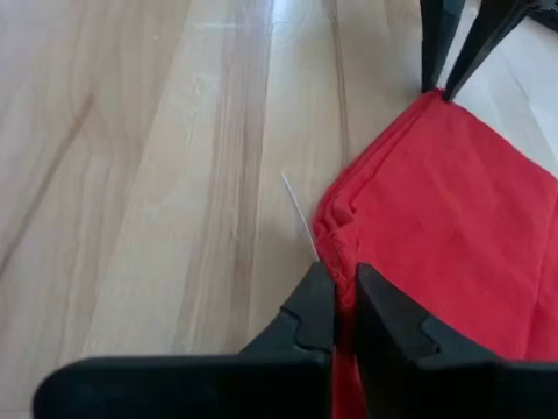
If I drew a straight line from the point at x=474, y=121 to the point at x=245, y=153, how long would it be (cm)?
17.1cm
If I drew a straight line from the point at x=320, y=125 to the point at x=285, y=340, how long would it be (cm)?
15.1cm
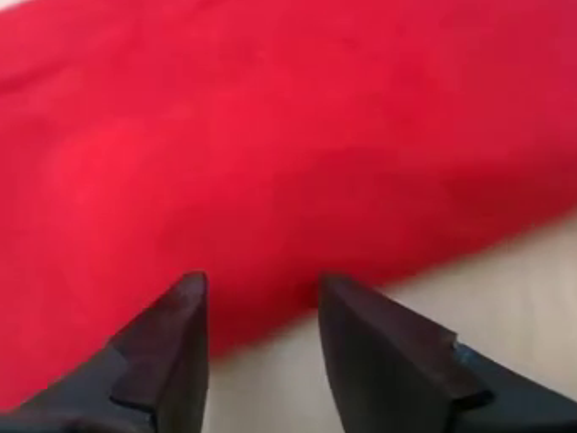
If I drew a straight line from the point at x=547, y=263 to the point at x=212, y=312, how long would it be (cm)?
7.1cm
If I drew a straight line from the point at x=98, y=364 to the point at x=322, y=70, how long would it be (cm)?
9.3cm
